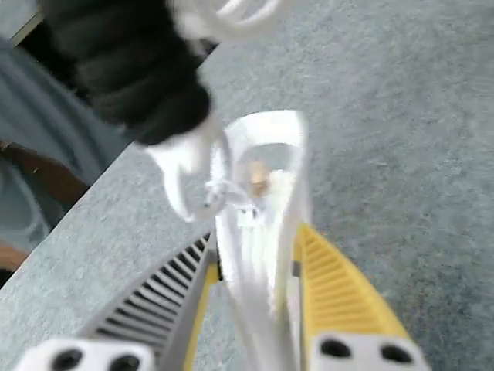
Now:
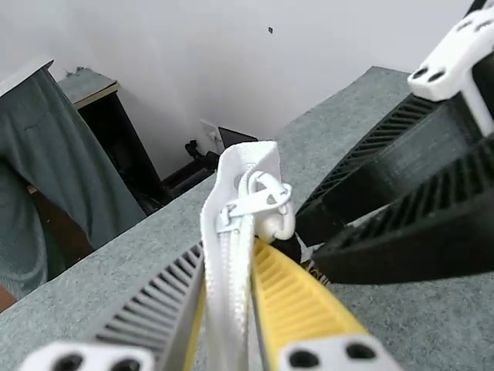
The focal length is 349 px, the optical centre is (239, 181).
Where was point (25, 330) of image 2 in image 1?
[33, 297]
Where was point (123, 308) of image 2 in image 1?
on the gripper
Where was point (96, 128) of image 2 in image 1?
[47, 56]
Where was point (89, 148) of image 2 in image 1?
[41, 82]
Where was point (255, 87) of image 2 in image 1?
out of view
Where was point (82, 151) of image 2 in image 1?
[34, 88]
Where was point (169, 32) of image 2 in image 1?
out of view
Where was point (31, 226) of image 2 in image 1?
[12, 183]
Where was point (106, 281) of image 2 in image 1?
[99, 230]
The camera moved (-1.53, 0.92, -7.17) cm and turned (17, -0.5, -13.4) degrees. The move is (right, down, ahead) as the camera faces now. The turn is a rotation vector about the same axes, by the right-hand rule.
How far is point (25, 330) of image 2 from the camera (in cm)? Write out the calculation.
In image 1: (33, 297)
Lens distortion: small
With the camera's turn undone = (33, 297) rotated by (-17, 0.5, 13.4) degrees = (-27, 364)
Shift in x = -27 - 25 = -52 px
Pixels from centre = -27 - 239 = -266 px
Depth = (focal length × move right - pixels from centre × move ahead) / shift = (349 × (-1.53) - (-266) × (-7.17)) / (-52) = (-533.97 - 1907.22) / (-52) = -2441.19 / (-52) = 46.9 cm
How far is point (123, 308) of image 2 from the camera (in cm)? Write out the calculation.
In image 1: it moves with the camera, so can't triangulate
Depth by eye ≈ 8.8 cm
